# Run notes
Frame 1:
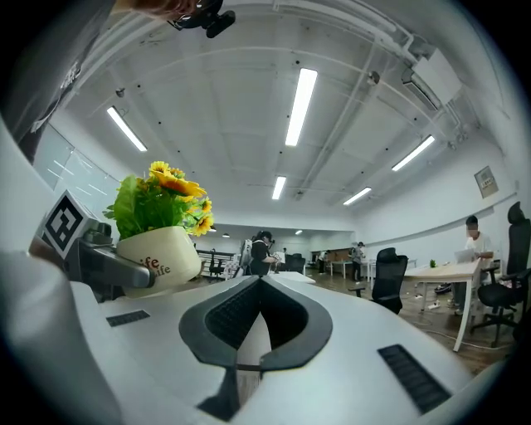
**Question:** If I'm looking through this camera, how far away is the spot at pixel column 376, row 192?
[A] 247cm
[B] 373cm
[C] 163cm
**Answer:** [B] 373cm

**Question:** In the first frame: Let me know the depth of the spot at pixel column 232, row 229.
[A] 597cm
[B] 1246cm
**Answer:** [A] 597cm

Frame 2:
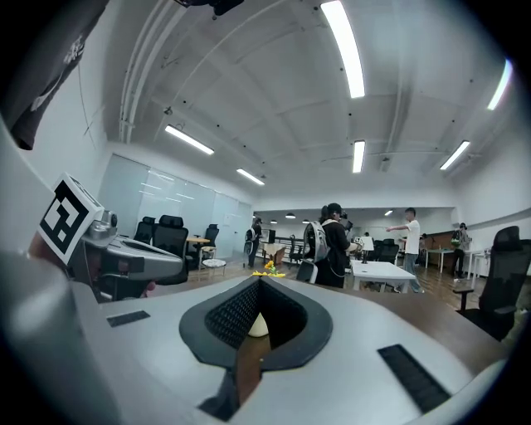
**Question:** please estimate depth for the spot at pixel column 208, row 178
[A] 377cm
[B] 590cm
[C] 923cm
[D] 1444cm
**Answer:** [A] 377cm

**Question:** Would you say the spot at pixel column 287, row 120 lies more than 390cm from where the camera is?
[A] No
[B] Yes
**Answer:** [A] No

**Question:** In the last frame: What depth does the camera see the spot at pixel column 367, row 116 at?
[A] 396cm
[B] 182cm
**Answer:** [B] 182cm

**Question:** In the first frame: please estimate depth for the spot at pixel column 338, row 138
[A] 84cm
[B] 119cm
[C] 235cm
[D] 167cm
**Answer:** [C] 235cm

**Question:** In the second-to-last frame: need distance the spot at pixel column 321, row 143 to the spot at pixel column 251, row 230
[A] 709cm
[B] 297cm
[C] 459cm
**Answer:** [C] 459cm

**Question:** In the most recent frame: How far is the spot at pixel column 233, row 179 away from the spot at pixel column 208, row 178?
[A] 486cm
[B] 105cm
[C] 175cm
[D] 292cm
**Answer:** [B] 105cm

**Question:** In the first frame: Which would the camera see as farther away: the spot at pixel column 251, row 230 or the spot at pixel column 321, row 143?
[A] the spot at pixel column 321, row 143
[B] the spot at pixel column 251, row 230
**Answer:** [B] the spot at pixel column 251, row 230

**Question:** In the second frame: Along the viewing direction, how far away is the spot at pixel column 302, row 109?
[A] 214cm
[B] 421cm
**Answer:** [A] 214cm

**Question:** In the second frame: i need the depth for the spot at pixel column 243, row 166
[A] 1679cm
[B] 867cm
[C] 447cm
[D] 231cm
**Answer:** [C] 447cm

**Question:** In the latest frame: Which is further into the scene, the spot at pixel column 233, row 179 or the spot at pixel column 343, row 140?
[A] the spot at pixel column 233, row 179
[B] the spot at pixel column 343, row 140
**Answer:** [A] the spot at pixel column 233, row 179

